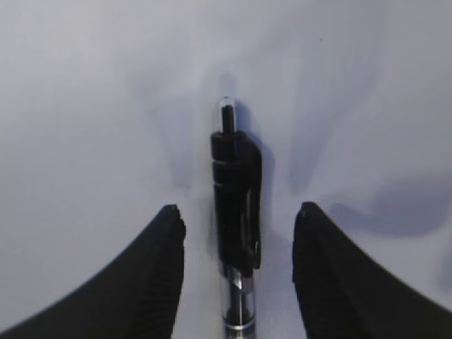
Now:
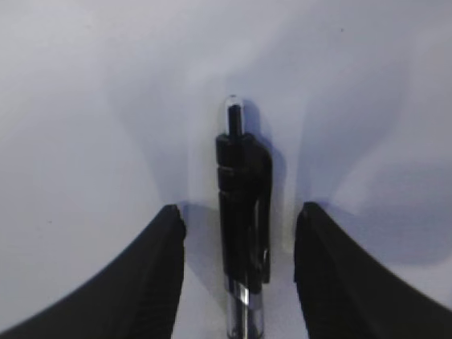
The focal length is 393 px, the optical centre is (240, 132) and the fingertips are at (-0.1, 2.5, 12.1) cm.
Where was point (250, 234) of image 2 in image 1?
[243, 223]
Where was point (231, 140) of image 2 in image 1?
[225, 137]
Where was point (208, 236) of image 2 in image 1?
[204, 225]
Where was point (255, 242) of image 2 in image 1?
[247, 230]
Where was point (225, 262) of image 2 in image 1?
[220, 249]
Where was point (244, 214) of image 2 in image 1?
[237, 205]
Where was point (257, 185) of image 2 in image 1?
[248, 178]
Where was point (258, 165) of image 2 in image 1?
[249, 159]
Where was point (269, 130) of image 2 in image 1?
[259, 128]
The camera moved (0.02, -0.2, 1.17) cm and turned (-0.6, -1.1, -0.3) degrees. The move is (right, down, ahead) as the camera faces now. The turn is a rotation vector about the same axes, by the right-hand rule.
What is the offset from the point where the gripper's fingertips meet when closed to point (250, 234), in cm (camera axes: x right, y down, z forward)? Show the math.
Match in image 1: (243, 223)
Lens distortion: small
Corrected for the turn = (243, 223) rotated by (0.6, 1.1, 0.3) degrees = (250, 219)
Disparity in y = 219 - 234 = -15 px
Pixels from centre = 219 - 132 = 87 px
Depth = (focal length * move down - pixels from centre * move ahead) / disparity = (393 * (-0.2) - 87 * 1.17) / (-15) = (-78.6 - 101.79) / (-15) = -180.39 / (-15) = 12.0 cm
Right of the camera = (x - centre x) * depth / focal length = (250 - 240) * 12.0 / 393 = 0.3 cm
Down from the camera = (y - centre y) * depth / focal length = (234 - 132) * 12.0 / 393 = 3.1 cm
From the fingertips = (right, down, depth) - fingertips = (0.3, 3.1, 12.0) - (-0.1, 2.5, 12.1) = (0.4, 0.6, -0.1) cm
Is that point where the fingertips would close? yes
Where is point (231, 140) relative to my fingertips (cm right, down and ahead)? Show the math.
Match in image 1: (225, 137)
Lens distortion: small
Corrected for the turn = (225, 137) rotated by (0.6, 1.1, 0.3) degrees = (233, 133)
Disparity in y = 133 - 140 = -7 px, too small to triangulate
Estimated depth ≈ 11.1 cm
Right of the camera = (x - centre x) * depth / focal length = (231 - 240) * 11.1 / 393 = -0.3 cm
Down from the camera = (y - centre y) * depth / focal length = (140 - 132) * 11.1 / 393 = 0.2 cm
From the fingertips = (right, down, depth) - fingertips = (-0.3, 0.2, 11.1) - (-0.1, 2.5, 12.1) = (-0.2, -2.3, -1.0) cm
Is that point where the fingertips would close? no
